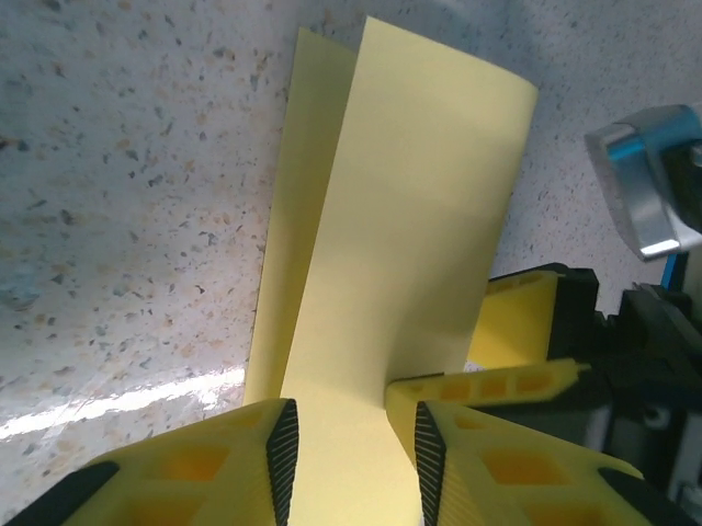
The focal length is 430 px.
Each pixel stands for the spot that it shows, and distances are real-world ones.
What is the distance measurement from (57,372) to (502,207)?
13.8 cm

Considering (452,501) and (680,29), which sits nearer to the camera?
(452,501)

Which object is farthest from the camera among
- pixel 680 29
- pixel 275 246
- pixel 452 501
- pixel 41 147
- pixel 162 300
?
pixel 680 29

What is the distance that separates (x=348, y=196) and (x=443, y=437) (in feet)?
0.254

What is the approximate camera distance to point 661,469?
0.348 feet

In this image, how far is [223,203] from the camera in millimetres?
125

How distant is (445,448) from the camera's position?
6.7 centimetres

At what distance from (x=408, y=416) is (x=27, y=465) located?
0.104 metres

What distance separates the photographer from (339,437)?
150mm

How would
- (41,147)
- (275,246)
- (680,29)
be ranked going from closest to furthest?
1. (41,147)
2. (275,246)
3. (680,29)

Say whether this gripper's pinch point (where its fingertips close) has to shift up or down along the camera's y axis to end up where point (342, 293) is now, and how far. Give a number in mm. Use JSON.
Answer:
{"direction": "up", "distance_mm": 24}

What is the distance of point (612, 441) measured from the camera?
108 mm

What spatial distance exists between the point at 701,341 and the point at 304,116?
0.449 ft

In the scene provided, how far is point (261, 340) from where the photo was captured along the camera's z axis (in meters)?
0.145

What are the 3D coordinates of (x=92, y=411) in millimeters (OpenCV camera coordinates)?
(-69, 40, 113)

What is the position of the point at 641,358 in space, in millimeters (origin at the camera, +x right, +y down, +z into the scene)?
(77, 26, 113)

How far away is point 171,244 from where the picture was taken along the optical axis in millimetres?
118

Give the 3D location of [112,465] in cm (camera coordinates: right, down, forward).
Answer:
(-3.5, 3.0, 6.2)

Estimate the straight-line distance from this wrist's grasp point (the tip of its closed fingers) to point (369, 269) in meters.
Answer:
0.054

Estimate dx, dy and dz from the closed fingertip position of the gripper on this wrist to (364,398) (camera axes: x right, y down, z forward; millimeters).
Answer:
(4, 13, 56)

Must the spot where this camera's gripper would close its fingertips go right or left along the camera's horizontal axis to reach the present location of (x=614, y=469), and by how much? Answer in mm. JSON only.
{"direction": "right", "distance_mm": 37}

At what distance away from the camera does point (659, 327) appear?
0.129 m

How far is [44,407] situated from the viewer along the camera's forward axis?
106mm

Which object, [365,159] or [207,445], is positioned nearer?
[207,445]

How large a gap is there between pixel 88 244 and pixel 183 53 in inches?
2.13

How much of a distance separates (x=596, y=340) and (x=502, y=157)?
0.098 metres

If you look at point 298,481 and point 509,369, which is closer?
point 509,369
